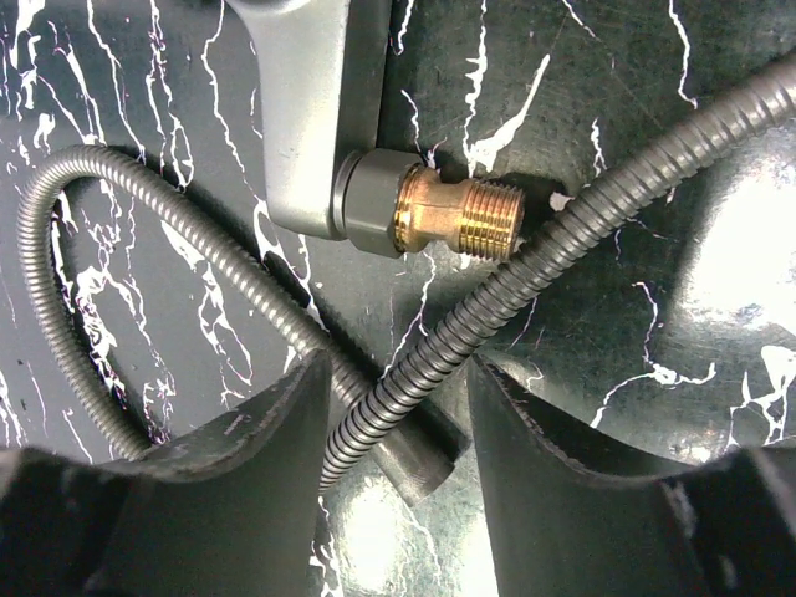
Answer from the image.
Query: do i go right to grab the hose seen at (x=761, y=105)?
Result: yes
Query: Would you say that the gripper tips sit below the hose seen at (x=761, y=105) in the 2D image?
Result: yes
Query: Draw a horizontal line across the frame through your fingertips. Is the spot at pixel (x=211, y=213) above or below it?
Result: above
